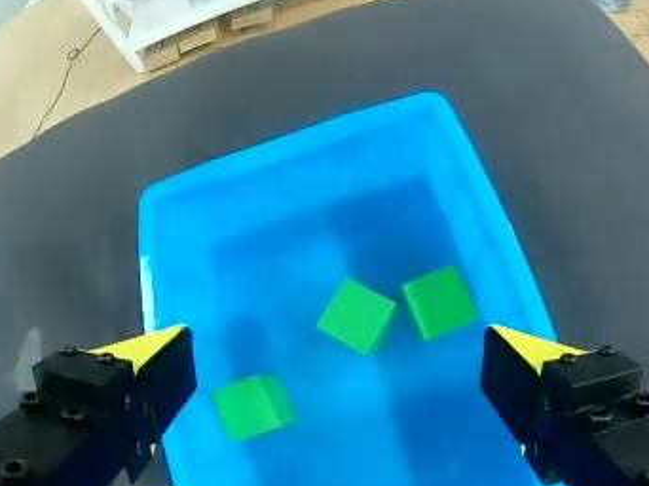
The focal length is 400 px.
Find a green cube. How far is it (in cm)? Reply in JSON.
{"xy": [359, 314], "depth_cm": 19.0}
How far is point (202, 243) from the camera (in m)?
0.239
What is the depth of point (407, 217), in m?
0.238
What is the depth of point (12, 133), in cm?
151.2
